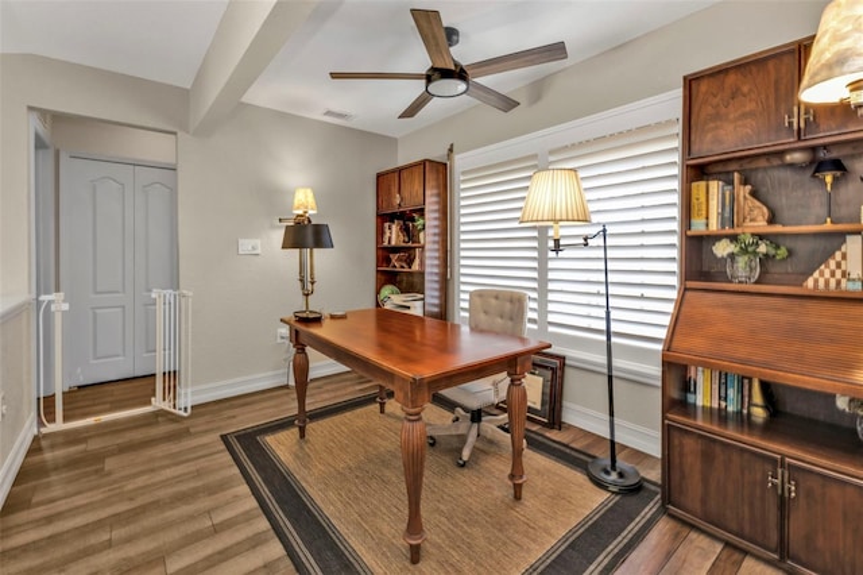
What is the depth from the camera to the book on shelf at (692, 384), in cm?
211.7
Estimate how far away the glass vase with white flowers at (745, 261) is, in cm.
203.3
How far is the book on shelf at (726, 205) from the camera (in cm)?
204.7
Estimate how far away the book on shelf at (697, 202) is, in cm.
210.9
